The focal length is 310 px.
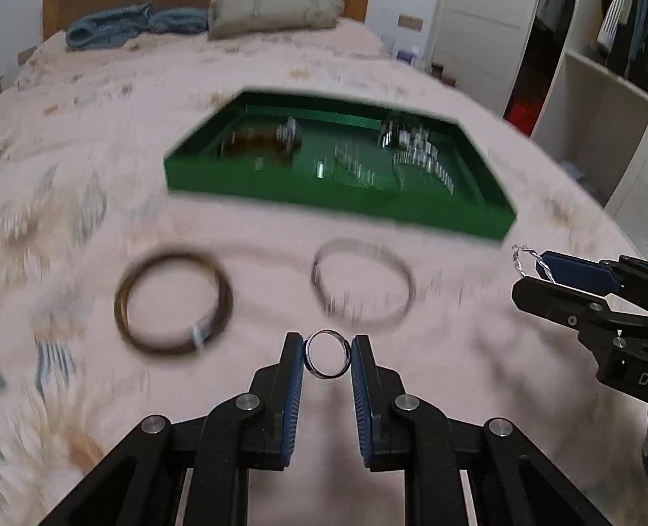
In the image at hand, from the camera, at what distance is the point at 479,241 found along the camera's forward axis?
0.24 meters

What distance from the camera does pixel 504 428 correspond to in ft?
0.20

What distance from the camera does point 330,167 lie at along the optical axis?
0.29 m

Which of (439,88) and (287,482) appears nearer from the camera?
(287,482)

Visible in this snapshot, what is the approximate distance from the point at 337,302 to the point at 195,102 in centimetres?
40.0

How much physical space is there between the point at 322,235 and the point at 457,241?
11.1 centimetres

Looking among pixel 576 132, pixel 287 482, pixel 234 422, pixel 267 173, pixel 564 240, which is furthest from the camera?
pixel 576 132

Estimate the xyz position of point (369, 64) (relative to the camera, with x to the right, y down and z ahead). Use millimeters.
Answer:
(131, -581, 768)

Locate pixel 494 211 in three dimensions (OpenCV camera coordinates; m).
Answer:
(0.140, -0.042, 0.224)

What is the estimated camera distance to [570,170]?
1.17 m

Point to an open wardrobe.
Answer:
(622, 45)

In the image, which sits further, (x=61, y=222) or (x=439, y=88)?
(x=439, y=88)

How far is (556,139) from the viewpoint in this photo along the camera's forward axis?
1.11 meters

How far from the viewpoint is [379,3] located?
51.48 inches

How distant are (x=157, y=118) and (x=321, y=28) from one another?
40.18 inches

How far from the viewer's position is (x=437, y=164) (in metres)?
0.32

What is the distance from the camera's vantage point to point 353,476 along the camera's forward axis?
0.385ft

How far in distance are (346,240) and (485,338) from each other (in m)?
0.12
